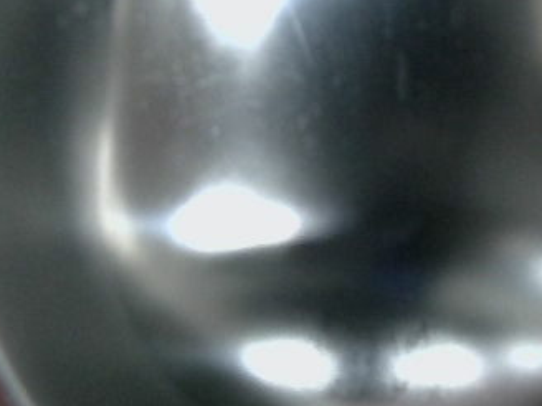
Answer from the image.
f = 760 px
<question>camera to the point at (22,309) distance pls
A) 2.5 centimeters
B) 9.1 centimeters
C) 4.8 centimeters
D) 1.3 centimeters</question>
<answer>B</answer>
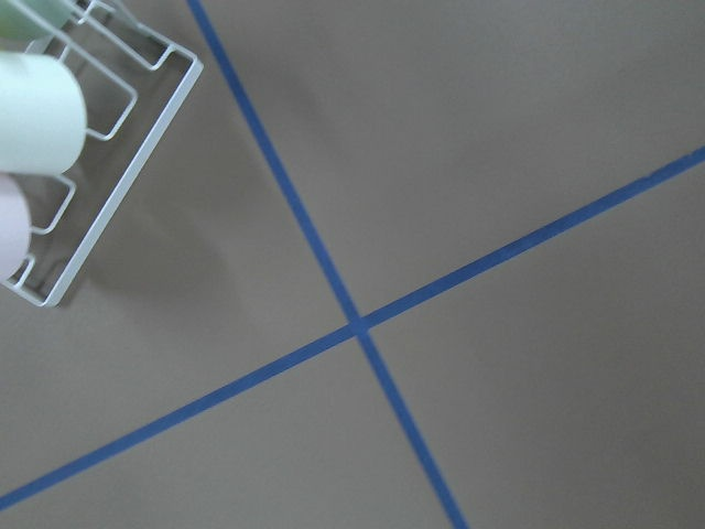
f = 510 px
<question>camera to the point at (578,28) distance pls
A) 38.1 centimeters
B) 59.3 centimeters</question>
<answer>A</answer>
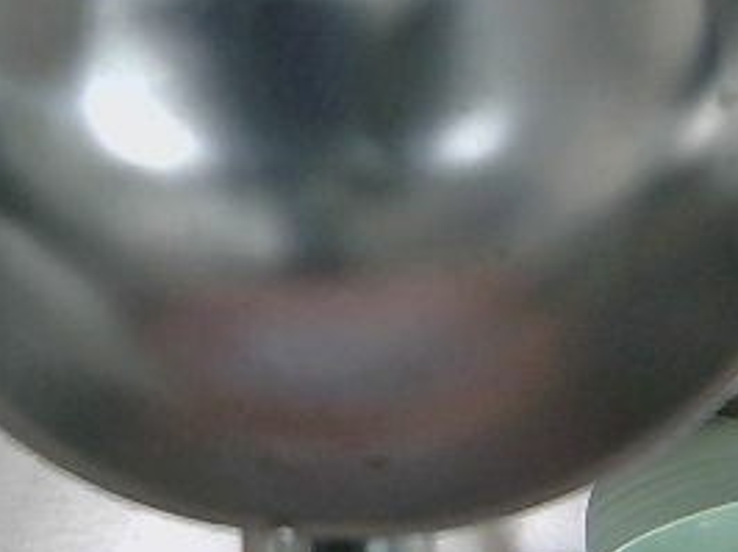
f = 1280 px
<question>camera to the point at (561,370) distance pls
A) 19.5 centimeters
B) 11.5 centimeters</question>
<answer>B</answer>
